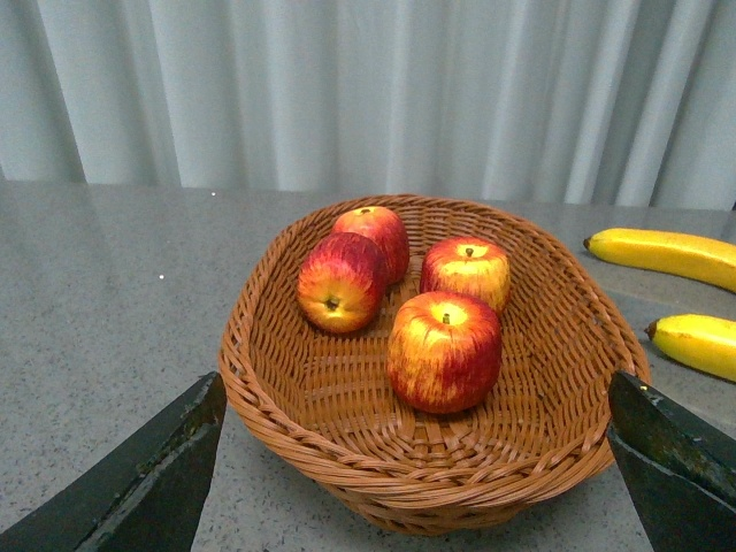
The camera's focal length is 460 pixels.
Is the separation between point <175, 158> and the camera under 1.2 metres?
yep
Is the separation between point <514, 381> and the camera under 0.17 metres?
nope
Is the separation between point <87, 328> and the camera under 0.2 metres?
nope
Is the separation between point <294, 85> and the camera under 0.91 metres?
yep
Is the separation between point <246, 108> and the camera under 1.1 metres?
yep
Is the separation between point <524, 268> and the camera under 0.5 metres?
yep
